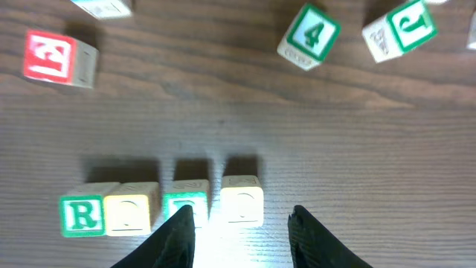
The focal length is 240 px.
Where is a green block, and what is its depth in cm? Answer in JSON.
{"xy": [410, 21], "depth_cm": 16.7}
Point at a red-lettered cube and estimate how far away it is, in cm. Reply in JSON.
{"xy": [60, 58], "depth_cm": 15.5}
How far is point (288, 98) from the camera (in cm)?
19.8
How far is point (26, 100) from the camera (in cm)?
18.5
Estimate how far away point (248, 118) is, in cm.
19.7
